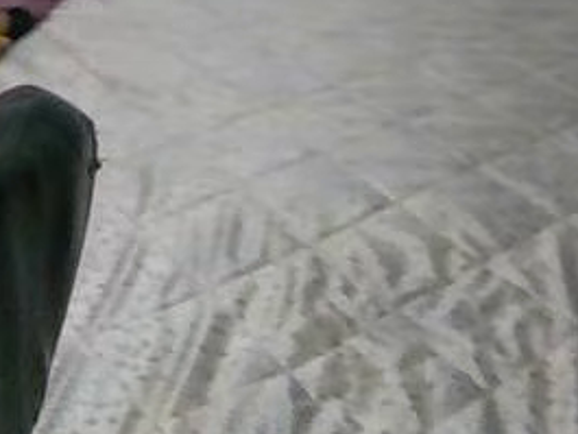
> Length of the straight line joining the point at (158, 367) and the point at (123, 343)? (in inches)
1.3 inches.
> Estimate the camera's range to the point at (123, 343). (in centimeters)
62.7 centimeters.
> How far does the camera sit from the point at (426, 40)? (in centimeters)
100.2 centimeters.
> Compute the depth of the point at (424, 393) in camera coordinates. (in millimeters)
596 millimeters.
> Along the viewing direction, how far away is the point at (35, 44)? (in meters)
0.984 meters.
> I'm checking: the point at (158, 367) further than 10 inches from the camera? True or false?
True.
